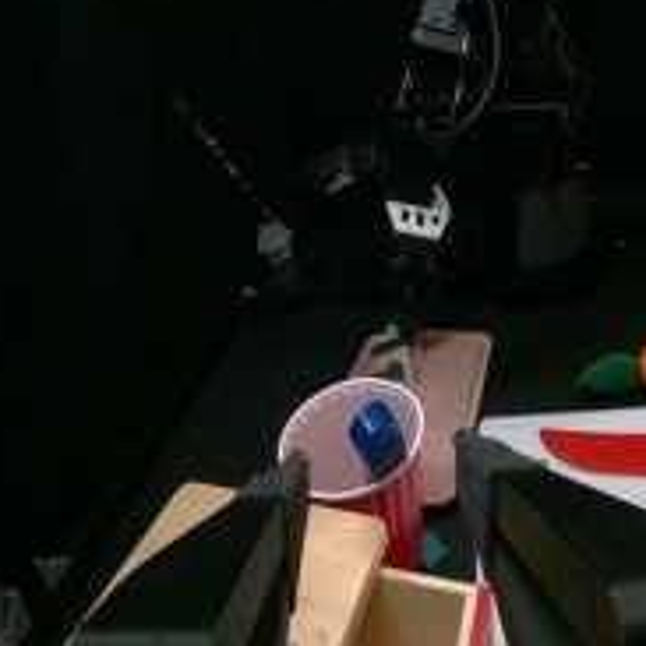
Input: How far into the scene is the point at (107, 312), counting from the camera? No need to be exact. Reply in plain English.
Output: It's about 0.55 meters away.
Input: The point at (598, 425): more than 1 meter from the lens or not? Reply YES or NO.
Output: NO
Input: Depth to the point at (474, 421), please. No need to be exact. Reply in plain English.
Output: Its depth is about 0.47 meters.
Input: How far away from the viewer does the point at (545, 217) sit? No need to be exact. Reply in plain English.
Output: Depth: 0.58 meters.
